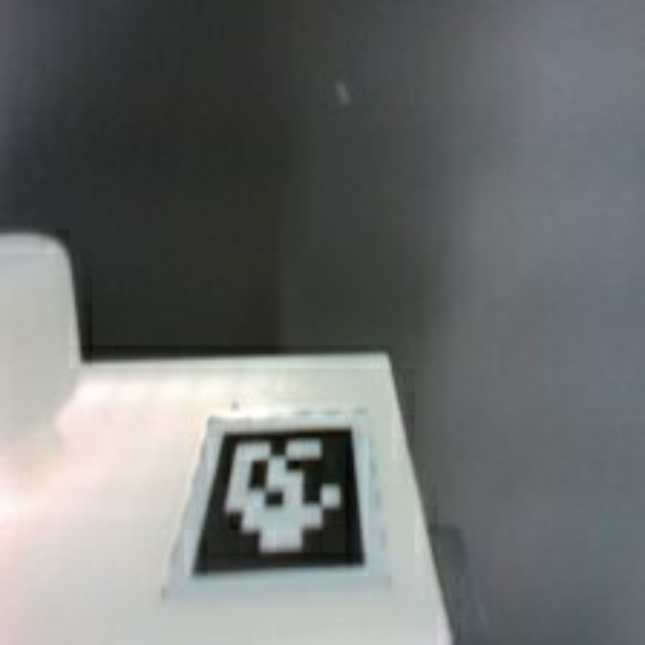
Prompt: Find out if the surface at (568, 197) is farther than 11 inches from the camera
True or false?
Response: false

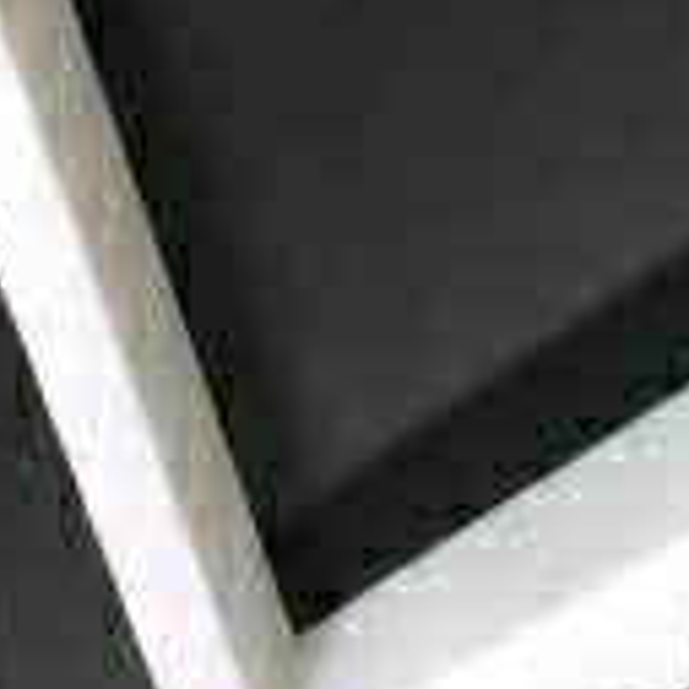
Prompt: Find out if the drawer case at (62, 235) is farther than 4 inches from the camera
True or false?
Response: true

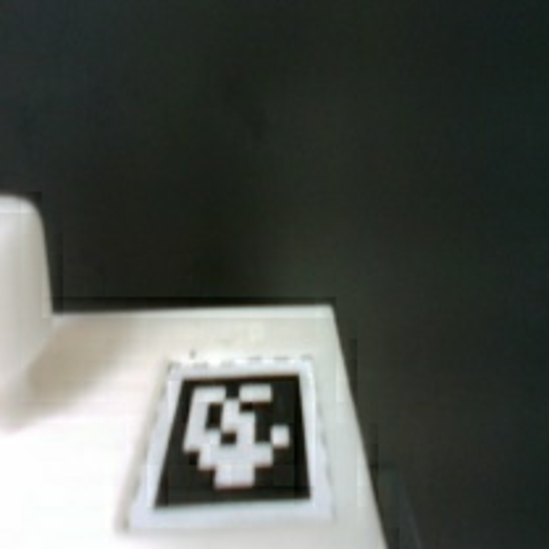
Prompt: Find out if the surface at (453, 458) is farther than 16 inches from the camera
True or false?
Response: false

